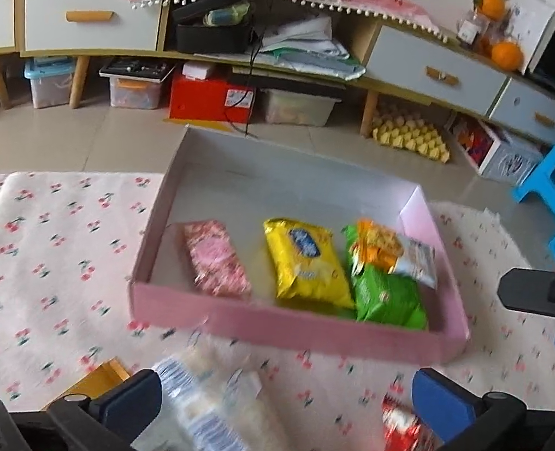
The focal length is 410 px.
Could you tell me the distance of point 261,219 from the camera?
0.367 metres

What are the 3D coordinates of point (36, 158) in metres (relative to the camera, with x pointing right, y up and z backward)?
(-0.569, 0.177, -0.839)

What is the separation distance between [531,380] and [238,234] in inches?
12.02

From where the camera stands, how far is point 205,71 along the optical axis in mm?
998

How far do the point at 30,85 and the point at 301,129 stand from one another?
2.713 feet

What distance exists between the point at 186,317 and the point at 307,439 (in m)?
0.111

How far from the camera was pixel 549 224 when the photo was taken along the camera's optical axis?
122.1cm

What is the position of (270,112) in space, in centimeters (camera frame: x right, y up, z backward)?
(-2.0, 32.1, -112.4)

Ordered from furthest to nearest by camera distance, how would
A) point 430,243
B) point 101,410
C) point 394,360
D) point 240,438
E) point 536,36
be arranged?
1. point 536,36
2. point 430,243
3. point 394,360
4. point 240,438
5. point 101,410

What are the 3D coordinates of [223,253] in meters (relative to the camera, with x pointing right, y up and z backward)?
(-0.038, -0.019, -0.285)

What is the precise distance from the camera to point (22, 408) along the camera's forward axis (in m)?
0.194

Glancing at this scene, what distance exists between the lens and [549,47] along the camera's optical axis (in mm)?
955

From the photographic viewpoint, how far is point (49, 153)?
85.8 centimetres

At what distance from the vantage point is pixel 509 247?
17.31 inches

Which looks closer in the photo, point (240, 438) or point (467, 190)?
point (240, 438)

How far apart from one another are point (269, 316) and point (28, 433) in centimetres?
18.5

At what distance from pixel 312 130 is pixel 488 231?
2.596 feet

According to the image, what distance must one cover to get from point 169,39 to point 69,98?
341mm

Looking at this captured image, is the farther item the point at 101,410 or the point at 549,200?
the point at 549,200

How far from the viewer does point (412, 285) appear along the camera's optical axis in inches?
11.61

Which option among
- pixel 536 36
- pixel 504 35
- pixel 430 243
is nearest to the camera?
pixel 430 243

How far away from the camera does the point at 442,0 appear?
112.0 centimetres
